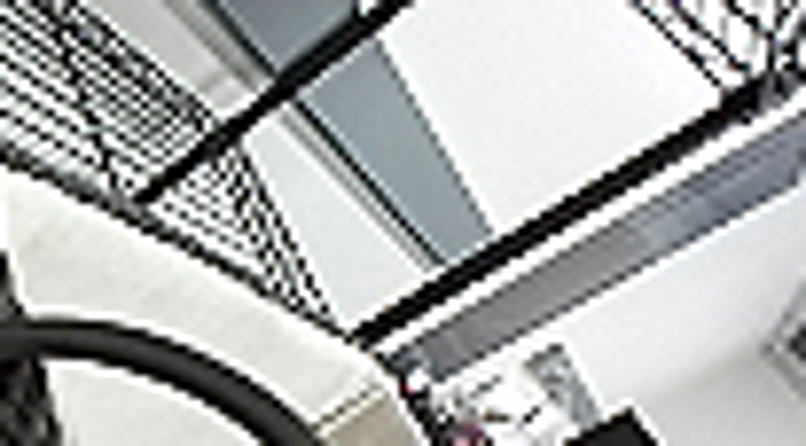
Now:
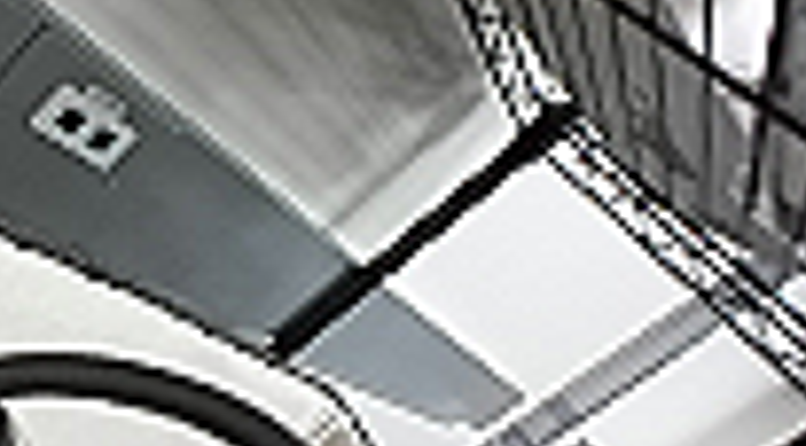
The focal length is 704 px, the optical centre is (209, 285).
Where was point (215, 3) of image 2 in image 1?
out of view
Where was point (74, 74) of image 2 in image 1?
out of view
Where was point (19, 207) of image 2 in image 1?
out of view
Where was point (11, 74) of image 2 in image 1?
out of view
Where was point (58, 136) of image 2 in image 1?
out of view
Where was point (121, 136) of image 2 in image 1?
out of view
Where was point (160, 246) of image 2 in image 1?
out of view
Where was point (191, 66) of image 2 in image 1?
out of view
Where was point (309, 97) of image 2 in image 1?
out of view
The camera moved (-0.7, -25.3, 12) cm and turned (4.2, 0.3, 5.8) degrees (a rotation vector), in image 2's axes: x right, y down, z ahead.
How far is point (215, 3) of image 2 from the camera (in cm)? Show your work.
In image 1: out of view, so can't triangulate
Estimated depth ≈ 46.5 cm
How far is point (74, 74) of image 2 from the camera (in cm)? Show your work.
In image 1: out of view, so can't triangulate
Estimated depth ≈ 40.1 cm
